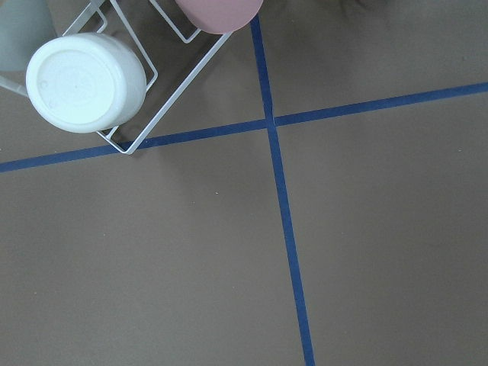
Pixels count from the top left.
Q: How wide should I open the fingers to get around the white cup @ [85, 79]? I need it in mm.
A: 57 millimeters or so.
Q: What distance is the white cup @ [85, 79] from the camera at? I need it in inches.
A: Its depth is about 8.5 inches.
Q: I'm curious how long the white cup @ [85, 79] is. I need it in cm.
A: Around 8.0 centimeters, longest side.
